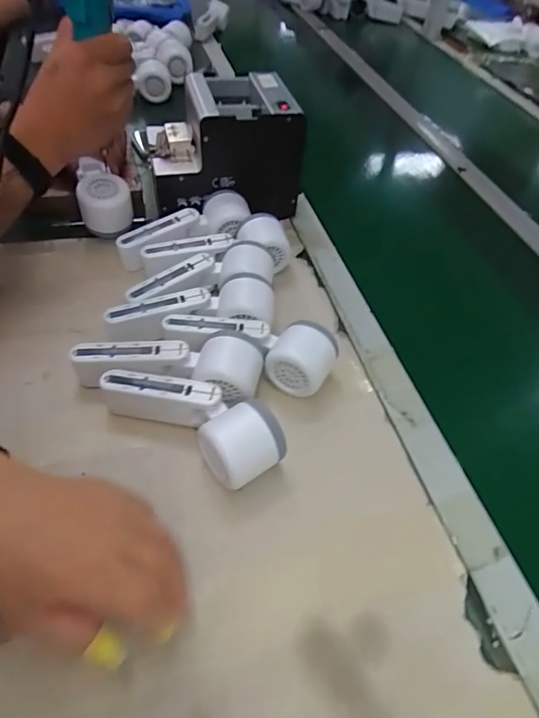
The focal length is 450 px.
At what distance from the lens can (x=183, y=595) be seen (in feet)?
0.927

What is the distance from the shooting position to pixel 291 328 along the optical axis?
0.433 metres

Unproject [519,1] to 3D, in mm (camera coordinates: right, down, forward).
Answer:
(690, -987, 1167)

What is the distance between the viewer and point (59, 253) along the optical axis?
52.9cm

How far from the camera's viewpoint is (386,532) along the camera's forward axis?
0.359 m

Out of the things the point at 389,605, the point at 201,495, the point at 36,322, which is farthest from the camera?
the point at 36,322

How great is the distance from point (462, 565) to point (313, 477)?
13.3cm

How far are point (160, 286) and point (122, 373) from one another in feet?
0.371

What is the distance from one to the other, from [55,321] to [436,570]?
0.419 metres

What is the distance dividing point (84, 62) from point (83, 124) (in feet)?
0.212

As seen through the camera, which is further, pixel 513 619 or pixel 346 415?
pixel 346 415

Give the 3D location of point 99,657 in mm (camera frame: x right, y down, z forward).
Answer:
(-94, 166, 261)

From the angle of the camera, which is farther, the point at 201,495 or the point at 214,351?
the point at 214,351

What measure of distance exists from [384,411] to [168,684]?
272 mm

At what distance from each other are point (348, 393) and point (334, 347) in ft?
0.169

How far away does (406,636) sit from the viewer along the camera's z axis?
32.0 cm

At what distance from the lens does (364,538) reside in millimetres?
355

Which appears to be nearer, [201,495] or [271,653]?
[271,653]

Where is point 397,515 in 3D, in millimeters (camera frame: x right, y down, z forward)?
(105, 128, 369)

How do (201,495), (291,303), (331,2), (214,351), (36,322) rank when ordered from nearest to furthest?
(201,495) → (214,351) → (36,322) → (291,303) → (331,2)

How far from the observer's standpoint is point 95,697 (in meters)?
0.296

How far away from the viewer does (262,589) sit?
0.330m

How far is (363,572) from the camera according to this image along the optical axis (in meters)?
0.340
